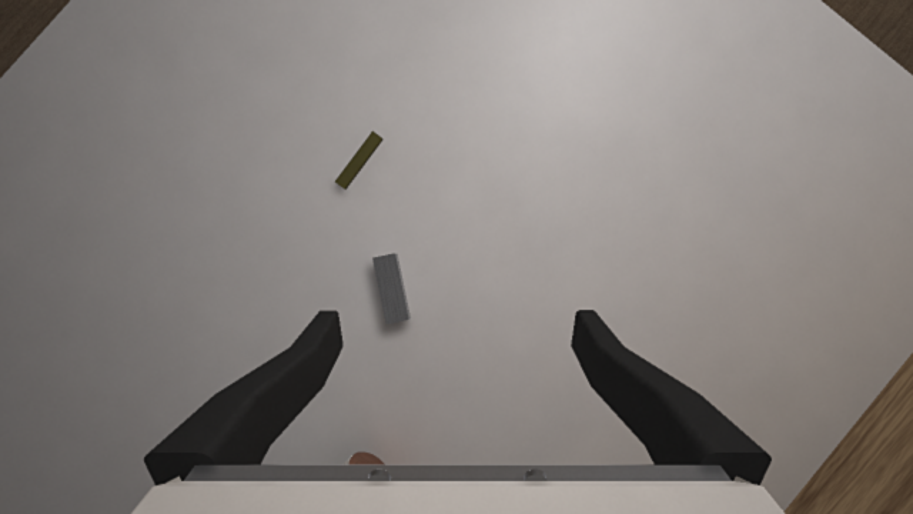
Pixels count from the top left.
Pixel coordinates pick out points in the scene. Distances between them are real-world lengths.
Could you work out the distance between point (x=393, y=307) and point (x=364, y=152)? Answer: approximately 6.8 in
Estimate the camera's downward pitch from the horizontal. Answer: approximately 88 degrees
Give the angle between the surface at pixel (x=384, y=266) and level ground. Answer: approximately 0 degrees
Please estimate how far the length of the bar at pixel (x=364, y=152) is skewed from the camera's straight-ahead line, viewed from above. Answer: approximately 33 degrees
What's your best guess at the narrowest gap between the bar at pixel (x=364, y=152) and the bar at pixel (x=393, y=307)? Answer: approximately 3.2 in
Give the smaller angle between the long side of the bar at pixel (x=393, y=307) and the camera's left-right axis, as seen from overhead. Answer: approximately 78 degrees
